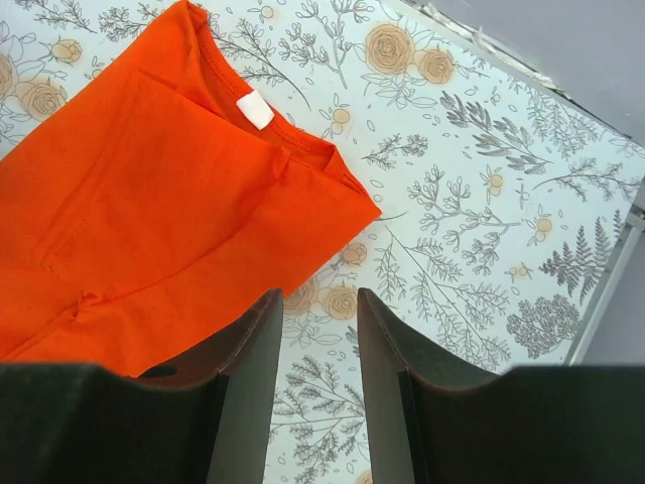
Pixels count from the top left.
- Estimate the distance between the camera and the point at (409, 230).
- Somewhere near 318 mm.
- Seen from the camera, which is farther off, the point at (578, 252) or the point at (246, 65)?
- That would be the point at (578, 252).
- What depth would a depth sensor at the camera report for the point at (421, 262)?
- Close to 321 mm.
- How far from the camera would you say the point at (191, 109) is?
- Estimated at 265 mm.
- Checking: how far is the point at (321, 123) from my camera right now?
- About 304 mm from the camera.
- Range to the point at (127, 402)?
- 39 mm from the camera.
- Estimate, in the real 3D scene, the distance from the point at (421, 262) to the point at (321, 123).
- Close to 135 mm.
- How much is the distance from the point at (191, 109) to the point at (246, 65)?
- About 60 mm apart.
